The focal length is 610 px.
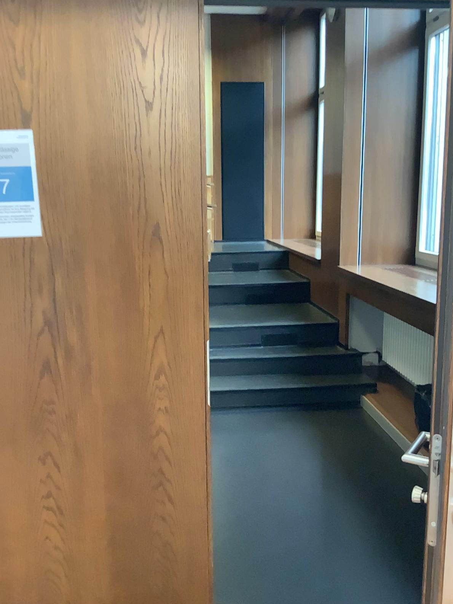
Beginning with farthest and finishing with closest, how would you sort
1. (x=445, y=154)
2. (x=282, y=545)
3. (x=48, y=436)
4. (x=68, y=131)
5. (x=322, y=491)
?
(x=322, y=491) > (x=282, y=545) > (x=48, y=436) > (x=68, y=131) > (x=445, y=154)

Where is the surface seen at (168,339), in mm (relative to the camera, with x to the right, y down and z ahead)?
(-179, 116, 1873)

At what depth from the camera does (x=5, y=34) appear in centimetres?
168

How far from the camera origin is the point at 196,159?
1.79 m

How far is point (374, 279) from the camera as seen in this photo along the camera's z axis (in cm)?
419

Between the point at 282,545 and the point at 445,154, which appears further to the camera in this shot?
the point at 282,545

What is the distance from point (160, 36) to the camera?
1719 millimetres

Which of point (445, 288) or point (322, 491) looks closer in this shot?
point (445, 288)

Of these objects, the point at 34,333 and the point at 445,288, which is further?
the point at 34,333

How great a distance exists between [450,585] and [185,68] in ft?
4.94

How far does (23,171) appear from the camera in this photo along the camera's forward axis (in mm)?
1738

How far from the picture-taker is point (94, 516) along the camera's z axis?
1.95 meters

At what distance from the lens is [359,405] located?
4.36 metres

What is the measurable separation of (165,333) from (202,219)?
37 centimetres

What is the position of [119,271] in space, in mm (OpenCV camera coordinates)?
(-320, -93, 1823)

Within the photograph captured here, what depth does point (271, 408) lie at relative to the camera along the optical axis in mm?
4366

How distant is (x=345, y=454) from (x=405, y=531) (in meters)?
0.87

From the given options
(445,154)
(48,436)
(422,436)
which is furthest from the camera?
(48,436)

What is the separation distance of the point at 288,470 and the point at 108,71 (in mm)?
2461

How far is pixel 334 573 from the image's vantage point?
2.50m

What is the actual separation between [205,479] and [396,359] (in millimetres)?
3005

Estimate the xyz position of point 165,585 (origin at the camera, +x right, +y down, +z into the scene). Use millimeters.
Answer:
(-201, 935, 2021)

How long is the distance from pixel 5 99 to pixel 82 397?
0.90 m
